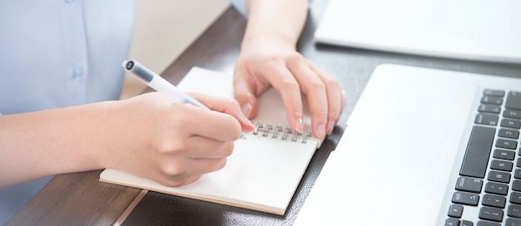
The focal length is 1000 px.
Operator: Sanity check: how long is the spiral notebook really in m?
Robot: 0.198 meters
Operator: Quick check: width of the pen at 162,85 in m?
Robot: 0.011 meters
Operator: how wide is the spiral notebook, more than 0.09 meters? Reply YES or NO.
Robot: YES
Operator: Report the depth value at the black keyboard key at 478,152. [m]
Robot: 0.882 meters
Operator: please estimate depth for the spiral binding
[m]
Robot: 0.946 meters
